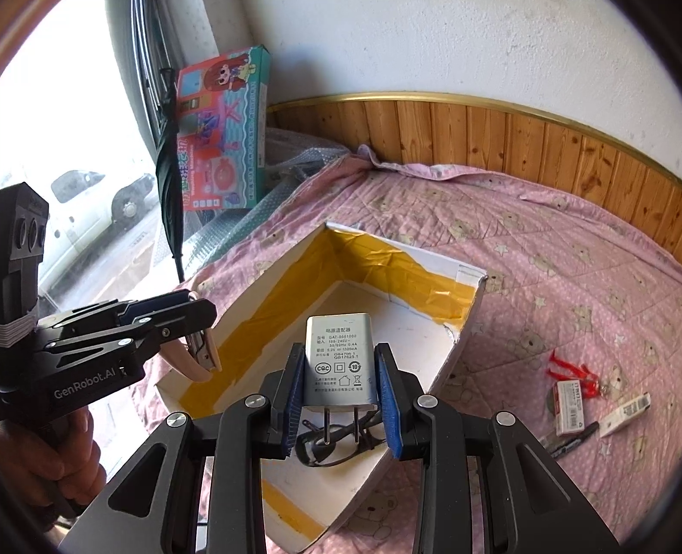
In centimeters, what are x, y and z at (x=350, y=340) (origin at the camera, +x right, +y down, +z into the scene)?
(0.4, 2.7, 10.9)

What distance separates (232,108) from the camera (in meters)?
0.569

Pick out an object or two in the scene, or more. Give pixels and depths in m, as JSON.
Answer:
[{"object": "charger", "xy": [338, 363], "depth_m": 0.104}, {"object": "pink bedspread", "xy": [556, 238], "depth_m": 0.405}]

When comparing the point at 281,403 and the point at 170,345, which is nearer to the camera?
the point at 281,403

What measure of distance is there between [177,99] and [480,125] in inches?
32.99

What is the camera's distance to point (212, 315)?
0.152 metres

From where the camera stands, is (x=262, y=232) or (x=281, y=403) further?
(x=262, y=232)

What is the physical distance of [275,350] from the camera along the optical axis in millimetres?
356

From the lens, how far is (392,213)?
51.4 cm

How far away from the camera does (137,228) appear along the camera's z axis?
3.445 meters

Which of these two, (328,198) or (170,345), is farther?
(328,198)

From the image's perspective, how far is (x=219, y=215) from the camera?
2.407ft

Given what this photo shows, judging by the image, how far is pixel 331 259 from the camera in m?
0.395

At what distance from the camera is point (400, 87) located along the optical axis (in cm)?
51.3

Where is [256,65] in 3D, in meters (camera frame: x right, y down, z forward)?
(-0.223, -0.567, 0.515)

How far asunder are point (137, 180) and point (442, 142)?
193.58 inches

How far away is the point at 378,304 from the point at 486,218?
292 mm

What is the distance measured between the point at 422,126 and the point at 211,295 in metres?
0.607
